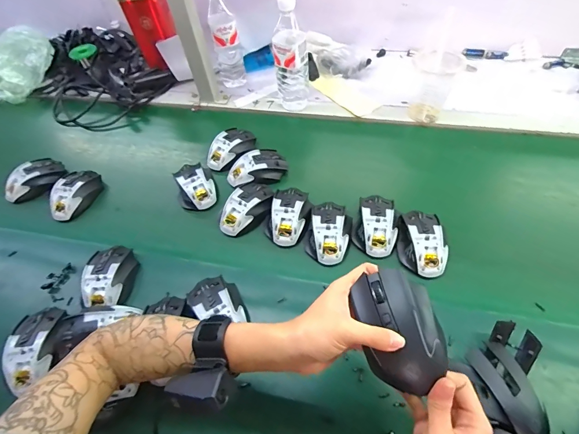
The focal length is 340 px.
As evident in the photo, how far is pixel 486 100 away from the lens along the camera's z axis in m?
0.760

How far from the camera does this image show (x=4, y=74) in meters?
0.860

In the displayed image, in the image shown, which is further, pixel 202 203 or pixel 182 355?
pixel 202 203

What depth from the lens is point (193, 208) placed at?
0.637 meters

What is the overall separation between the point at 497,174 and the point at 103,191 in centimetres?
78.4

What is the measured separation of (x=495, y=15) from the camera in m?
0.783

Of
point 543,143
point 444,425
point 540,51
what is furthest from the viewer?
point 540,51

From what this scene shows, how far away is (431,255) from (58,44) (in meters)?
1.169

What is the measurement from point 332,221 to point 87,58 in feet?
2.752

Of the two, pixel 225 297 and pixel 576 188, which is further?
pixel 576 188

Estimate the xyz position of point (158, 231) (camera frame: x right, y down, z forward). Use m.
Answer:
(-0.243, 0.026, 0.625)

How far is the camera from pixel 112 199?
2.225 ft

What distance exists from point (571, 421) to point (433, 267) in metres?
0.229

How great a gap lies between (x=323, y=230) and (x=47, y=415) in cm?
39.6

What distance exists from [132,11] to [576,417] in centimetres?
107.1

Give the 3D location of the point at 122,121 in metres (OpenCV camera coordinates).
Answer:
(-0.413, -0.235, 0.832)

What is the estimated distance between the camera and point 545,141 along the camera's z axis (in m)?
0.660

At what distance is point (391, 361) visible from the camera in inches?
12.50

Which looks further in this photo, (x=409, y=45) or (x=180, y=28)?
(x=409, y=45)

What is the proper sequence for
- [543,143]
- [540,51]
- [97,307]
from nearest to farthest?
[97,307] → [543,143] → [540,51]

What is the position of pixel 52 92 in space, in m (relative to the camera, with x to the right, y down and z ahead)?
(-0.646, -0.339, 0.919)

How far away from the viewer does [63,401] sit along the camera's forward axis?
29.5 cm

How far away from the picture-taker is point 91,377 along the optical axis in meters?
0.335
